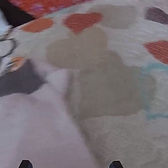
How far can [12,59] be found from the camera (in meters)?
0.322

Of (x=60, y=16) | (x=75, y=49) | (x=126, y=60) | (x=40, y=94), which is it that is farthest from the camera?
(x=60, y=16)

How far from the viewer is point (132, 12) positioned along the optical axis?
365mm

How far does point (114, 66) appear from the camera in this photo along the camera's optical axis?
0.893 ft

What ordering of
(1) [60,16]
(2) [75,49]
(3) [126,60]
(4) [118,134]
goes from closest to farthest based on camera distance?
1. (4) [118,134]
2. (3) [126,60]
3. (2) [75,49]
4. (1) [60,16]

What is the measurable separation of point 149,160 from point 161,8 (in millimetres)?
350

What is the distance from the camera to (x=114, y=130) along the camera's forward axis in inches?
8.09

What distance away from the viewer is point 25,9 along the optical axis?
0.479 m

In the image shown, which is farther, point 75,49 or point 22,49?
point 22,49

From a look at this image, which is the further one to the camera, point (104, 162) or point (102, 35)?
point (102, 35)

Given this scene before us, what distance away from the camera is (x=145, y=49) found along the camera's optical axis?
286mm

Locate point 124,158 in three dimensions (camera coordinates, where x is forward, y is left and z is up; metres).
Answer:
(0.179, -0.046, -0.081)

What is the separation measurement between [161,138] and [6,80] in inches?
9.86

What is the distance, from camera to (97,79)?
0.861ft

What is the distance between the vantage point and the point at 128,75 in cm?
25.7

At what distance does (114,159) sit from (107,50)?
181mm

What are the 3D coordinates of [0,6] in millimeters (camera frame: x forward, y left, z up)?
(439, 233, 237)

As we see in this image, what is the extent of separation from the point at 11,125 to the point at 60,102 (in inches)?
2.92

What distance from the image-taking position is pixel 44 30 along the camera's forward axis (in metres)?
0.383

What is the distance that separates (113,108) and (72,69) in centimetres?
9.7

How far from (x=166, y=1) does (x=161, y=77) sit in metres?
0.293

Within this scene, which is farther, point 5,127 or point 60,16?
point 60,16

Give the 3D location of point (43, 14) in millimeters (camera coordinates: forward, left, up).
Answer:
(501, 118, 215)
